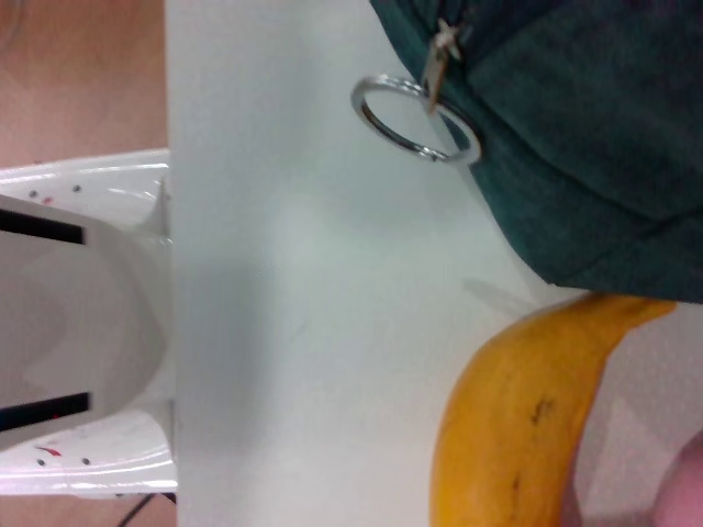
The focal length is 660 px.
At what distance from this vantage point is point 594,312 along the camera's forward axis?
0.20 metres

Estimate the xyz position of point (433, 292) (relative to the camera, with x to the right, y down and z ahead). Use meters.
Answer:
(0.025, 0.009, 0.221)

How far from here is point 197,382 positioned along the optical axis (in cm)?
23.1

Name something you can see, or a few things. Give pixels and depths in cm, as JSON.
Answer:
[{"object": "banana", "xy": [516, 429], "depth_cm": 18.7}]

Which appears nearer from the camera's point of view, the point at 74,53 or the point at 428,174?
the point at 428,174

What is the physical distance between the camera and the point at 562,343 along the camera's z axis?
19.2cm

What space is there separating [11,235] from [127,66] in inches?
21.81

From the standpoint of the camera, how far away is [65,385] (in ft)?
1.89

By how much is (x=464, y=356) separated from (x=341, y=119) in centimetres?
9.0

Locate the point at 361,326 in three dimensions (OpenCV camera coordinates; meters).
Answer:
(0.001, 0.020, 0.224)

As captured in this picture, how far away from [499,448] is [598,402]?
0.04m

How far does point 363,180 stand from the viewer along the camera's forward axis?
0.23 metres

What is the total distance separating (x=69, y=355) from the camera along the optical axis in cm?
59.5

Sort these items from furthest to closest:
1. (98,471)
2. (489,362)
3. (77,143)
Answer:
(77,143) > (98,471) > (489,362)

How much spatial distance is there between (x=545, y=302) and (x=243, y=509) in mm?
122

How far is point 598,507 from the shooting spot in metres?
0.21

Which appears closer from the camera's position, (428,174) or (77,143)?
(428,174)

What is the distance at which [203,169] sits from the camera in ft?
0.77
